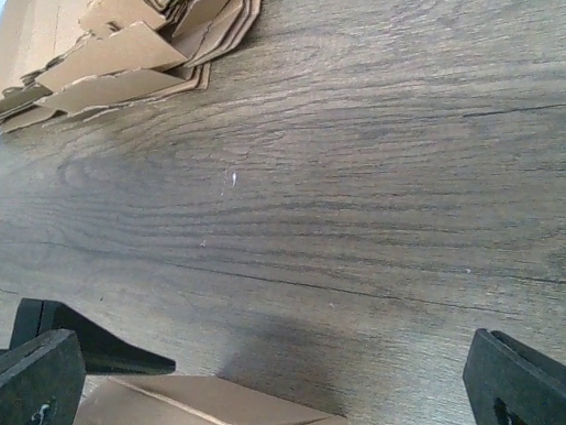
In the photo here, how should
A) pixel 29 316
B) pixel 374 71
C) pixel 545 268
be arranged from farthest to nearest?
pixel 374 71 → pixel 545 268 → pixel 29 316

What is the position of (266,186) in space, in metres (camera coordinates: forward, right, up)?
(0.355, -0.014, 0.022)

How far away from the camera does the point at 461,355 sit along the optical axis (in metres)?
0.250

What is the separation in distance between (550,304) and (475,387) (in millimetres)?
173

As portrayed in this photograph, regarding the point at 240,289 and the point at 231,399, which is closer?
the point at 231,399

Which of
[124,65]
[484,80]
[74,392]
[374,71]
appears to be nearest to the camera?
[74,392]

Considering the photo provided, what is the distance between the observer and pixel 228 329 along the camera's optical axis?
0.338m

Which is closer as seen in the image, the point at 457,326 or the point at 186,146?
the point at 457,326

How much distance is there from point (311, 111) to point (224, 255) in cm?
13.9

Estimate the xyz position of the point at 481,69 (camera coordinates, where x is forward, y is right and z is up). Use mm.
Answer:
(286, 132, 95)

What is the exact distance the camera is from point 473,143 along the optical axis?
27.7cm

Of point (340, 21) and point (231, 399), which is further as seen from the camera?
point (340, 21)

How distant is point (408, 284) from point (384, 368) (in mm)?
54

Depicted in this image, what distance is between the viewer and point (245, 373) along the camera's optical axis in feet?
1.049

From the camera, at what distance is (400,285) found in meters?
0.278

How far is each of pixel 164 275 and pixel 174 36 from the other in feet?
0.839

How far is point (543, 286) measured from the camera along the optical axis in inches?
9.36

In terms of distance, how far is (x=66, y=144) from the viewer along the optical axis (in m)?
0.545

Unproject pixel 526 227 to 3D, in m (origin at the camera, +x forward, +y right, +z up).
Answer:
(0.249, 0.139, -0.008)

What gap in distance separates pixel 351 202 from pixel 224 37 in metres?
0.199

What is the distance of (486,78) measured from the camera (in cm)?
28.3

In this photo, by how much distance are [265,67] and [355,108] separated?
109mm

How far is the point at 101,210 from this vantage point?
0.467m
